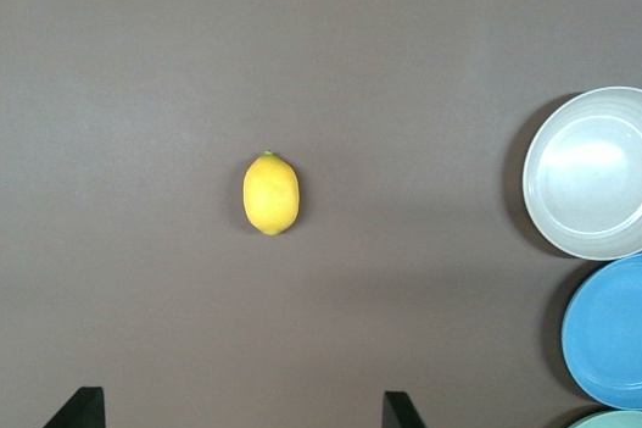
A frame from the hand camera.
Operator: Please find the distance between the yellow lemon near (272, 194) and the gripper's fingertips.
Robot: Approximately 35.9cm.
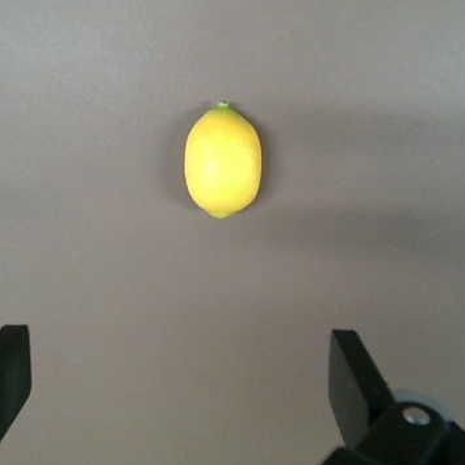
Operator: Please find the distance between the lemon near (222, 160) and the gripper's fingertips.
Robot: Approximately 23.5cm.
